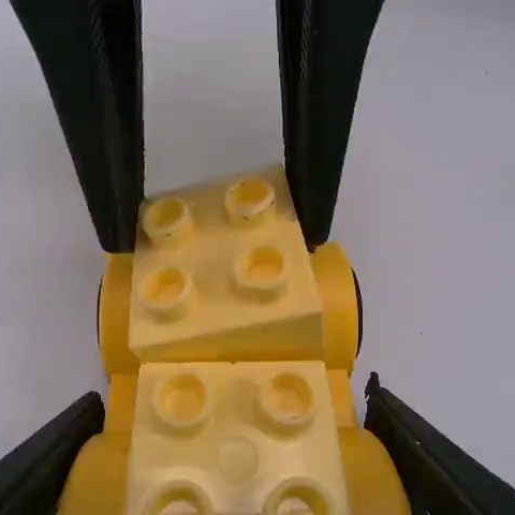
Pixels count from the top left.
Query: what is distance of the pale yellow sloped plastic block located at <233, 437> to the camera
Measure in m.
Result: 0.062 m.
